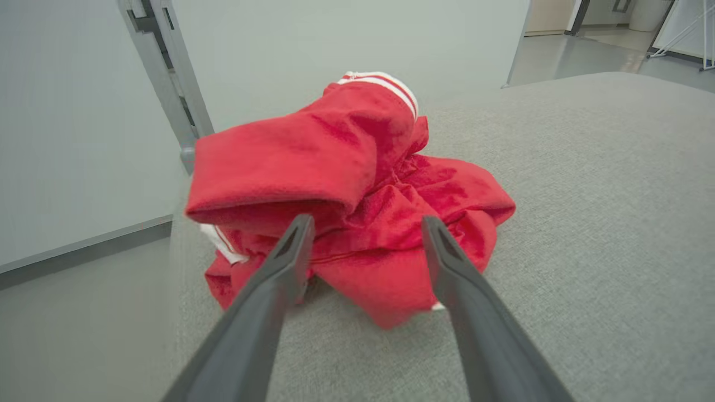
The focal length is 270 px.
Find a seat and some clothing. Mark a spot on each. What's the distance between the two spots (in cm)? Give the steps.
Seat: at (586, 196), depth ≈ 26.1 cm
Clothing: at (346, 184), depth ≈ 14.0 cm
Offset in the image plane ≈ 22.9 cm
Depth offset = 26.1 - 14.0 = 12.1 cm
Straight-line distance = √(offset in the image plane² + depth offset²) = √(22.9² + 12.1²) = 25.9 cm
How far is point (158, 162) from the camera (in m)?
0.606
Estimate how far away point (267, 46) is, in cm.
57.7
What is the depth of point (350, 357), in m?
0.160
